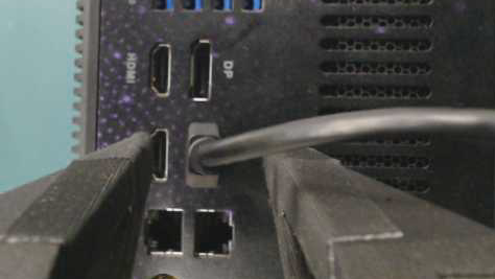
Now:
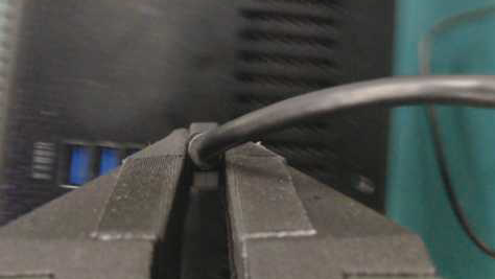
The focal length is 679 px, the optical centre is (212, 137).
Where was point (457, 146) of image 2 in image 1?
out of view
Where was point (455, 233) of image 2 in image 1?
out of view
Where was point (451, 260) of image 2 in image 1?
out of view
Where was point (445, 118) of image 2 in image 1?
out of view
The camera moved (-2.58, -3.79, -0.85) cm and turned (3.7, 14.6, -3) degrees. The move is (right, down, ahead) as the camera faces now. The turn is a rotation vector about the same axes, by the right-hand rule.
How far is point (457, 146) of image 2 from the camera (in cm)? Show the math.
In image 1: out of view, so can't triangulate
Estimated depth ~ 42.3 cm
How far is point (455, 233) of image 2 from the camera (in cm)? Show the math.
In image 1: out of view, so can't triangulate
Estimated depth ~ 41.7 cm
